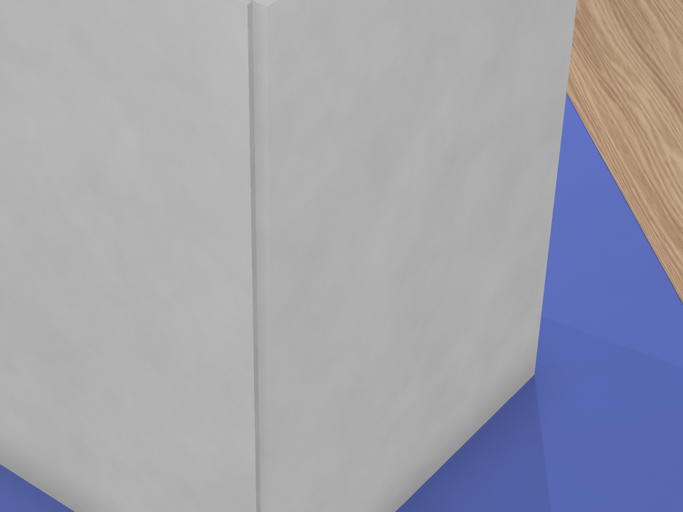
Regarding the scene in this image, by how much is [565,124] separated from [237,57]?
69.8cm

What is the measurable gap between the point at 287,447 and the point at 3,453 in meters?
0.260

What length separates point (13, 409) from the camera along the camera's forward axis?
1.184 metres

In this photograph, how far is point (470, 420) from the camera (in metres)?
1.246

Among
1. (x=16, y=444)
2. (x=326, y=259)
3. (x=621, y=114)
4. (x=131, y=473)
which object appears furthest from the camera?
(x=621, y=114)

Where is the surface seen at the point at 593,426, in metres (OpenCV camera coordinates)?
(0.169, 0.114, 1.269)

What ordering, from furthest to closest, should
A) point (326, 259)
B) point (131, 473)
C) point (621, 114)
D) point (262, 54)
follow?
1. point (621, 114)
2. point (131, 473)
3. point (326, 259)
4. point (262, 54)

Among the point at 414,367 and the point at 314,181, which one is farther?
the point at 414,367

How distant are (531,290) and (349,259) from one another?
10.11 inches

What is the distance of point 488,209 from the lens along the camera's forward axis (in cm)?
113.2

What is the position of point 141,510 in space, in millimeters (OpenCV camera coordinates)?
(-122, 155, 1148)

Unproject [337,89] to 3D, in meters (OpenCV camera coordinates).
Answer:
(-0.002, -0.082, 0.929)

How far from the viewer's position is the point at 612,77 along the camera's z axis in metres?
3.125

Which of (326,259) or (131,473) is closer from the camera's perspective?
(326,259)

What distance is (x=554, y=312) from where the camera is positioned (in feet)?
4.449

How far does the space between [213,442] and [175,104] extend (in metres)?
0.225

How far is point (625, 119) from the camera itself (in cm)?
303.3

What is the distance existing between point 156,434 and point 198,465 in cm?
3.2

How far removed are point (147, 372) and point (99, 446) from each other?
0.099 metres

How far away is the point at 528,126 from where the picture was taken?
44.47 inches

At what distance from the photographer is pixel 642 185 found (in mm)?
2903

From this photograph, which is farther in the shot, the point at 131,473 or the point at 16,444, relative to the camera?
the point at 16,444

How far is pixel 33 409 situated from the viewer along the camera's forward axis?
1.167m
